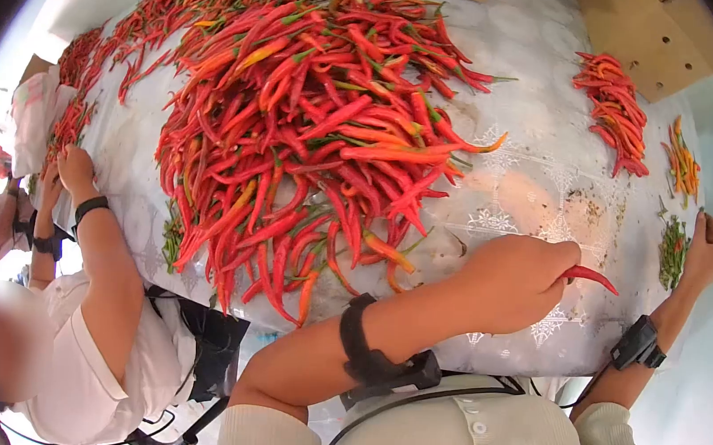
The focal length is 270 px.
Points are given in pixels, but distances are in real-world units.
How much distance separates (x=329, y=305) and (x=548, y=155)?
29.0 centimetres

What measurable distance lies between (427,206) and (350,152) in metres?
0.092

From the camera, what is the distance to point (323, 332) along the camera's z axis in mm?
211

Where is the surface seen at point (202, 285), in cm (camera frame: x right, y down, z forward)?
(-18.7, 7.2, 28.6)

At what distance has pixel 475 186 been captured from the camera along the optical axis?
0.252 m

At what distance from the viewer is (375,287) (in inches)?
10.05

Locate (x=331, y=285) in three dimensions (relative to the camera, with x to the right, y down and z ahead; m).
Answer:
(-0.025, 0.062, 0.264)

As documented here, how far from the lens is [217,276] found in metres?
0.272

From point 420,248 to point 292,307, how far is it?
0.468ft

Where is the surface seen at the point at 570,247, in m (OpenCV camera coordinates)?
(0.175, 0.016, 0.173)

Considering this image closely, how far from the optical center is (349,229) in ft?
0.818

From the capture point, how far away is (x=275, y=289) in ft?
0.831

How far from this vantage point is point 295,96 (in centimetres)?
21.4

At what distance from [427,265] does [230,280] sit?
0.207 m

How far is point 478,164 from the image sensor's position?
0.825ft

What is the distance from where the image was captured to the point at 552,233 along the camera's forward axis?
0.782 ft
